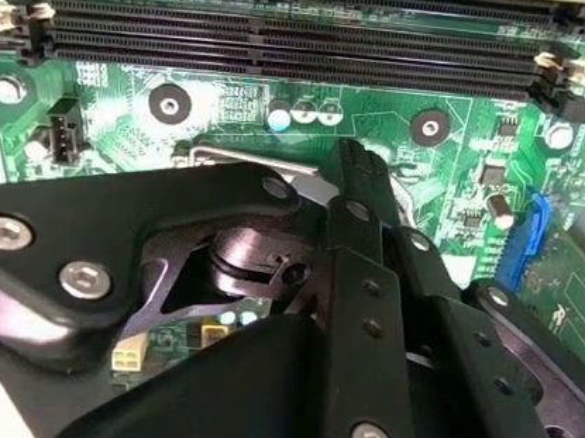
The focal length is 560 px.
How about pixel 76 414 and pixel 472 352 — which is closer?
pixel 76 414

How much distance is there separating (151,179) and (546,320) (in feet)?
0.406

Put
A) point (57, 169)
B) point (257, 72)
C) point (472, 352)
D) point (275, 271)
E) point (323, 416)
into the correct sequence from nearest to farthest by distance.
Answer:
point (323, 416), point (472, 352), point (275, 271), point (257, 72), point (57, 169)

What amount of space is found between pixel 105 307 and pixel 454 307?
6.0 cm

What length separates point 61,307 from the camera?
0.216ft

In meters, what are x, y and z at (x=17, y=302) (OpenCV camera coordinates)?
(-0.032, 0.010, 0.065)

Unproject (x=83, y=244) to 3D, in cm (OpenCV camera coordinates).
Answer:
(-2.8, 0.3, 7.6)

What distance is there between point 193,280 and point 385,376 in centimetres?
4.9

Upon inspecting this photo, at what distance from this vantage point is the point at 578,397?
0.324ft

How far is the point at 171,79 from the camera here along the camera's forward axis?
0.504 ft

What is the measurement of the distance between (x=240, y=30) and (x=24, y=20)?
5.1 cm

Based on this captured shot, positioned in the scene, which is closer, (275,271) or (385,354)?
(385,354)

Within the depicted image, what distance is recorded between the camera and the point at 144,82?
154 mm

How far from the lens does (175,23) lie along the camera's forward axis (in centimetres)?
14.1

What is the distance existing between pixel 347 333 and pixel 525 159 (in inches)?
4.46

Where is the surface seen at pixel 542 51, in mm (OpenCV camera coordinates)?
(66, -44, 143)

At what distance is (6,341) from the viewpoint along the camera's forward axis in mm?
68

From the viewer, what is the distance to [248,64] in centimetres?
14.6

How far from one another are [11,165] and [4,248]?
112 millimetres

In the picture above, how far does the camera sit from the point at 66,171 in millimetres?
170

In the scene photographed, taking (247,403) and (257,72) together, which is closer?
(247,403)

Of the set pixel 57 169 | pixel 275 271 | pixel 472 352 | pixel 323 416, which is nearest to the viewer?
pixel 323 416

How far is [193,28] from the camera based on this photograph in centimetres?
14.1
